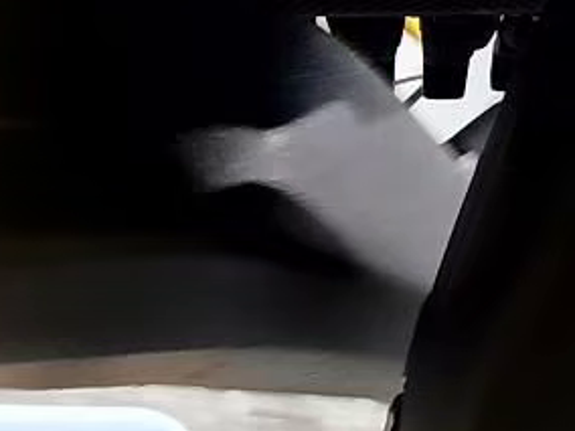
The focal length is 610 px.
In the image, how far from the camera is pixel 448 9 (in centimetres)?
7.8

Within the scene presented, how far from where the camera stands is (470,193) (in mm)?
75

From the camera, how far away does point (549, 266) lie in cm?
6.3

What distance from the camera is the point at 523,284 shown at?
0.218 feet

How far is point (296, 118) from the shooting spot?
11.4cm

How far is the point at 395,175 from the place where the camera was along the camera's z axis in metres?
0.13

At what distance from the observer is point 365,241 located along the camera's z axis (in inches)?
4.68

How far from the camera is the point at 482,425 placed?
0.258ft

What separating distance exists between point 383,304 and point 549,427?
4.9 cm

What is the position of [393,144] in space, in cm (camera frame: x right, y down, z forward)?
(2.2, -1.5, 13.0)

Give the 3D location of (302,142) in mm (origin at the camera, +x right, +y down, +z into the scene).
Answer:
(3, -14, 115)

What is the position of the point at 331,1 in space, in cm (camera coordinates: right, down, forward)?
(0.5, -2.8, 7.9)

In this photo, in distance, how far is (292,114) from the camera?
0.11m
